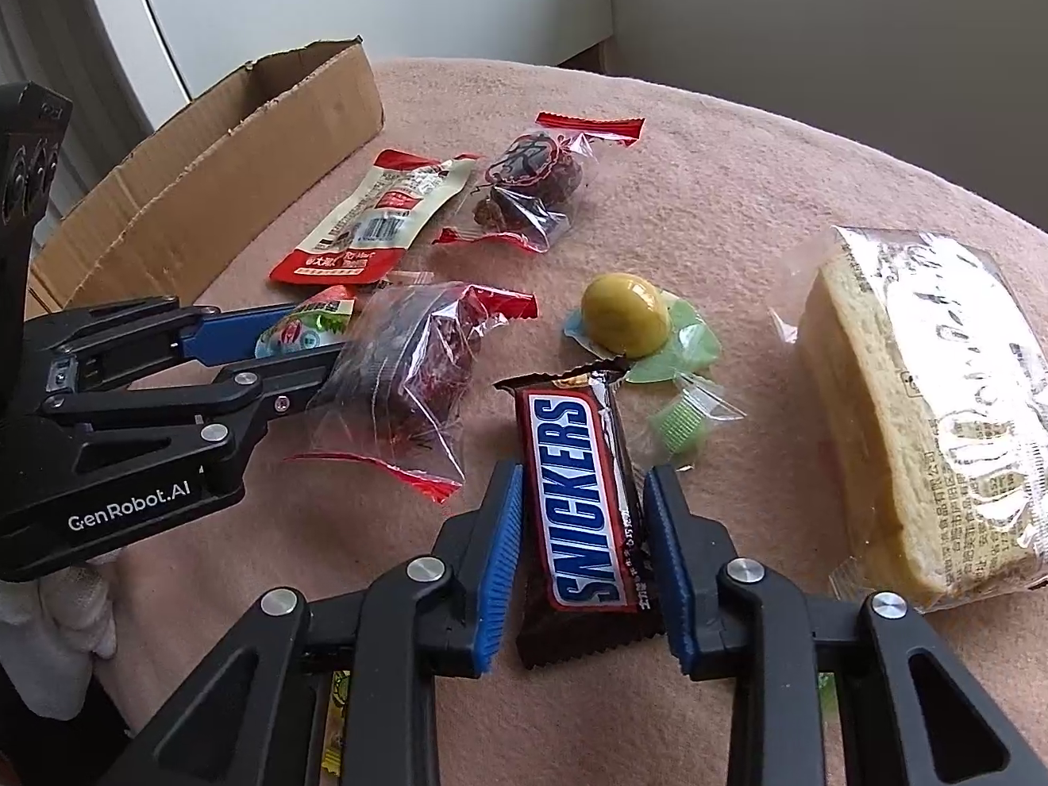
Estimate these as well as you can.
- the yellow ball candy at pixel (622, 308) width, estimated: 2.9 centimeters.
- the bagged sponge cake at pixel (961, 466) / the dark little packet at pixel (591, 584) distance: 8.9 centimeters.
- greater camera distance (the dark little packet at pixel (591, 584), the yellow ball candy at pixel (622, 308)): The yellow ball candy.
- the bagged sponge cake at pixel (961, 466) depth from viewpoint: 8.4 centimeters.
